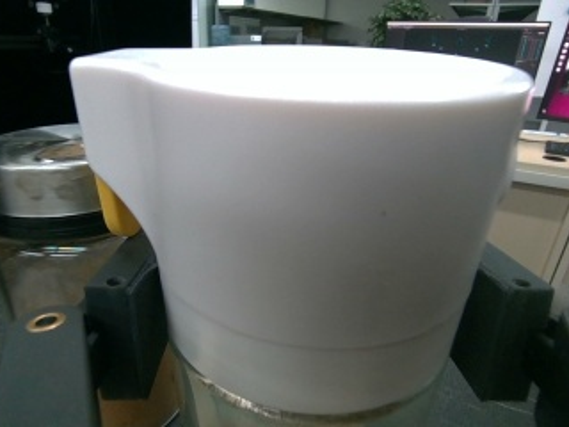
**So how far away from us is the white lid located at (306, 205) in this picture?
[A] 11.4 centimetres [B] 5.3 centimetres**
[B]

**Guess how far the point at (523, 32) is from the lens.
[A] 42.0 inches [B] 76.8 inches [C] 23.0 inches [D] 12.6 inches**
[B]

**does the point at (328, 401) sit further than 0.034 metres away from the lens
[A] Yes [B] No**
[A]

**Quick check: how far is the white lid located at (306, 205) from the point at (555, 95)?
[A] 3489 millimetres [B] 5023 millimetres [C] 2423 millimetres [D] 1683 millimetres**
[C]

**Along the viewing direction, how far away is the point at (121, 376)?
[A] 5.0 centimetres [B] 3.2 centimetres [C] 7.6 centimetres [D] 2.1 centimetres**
[C]

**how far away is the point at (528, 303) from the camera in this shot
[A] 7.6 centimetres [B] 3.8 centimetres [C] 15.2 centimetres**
[A]

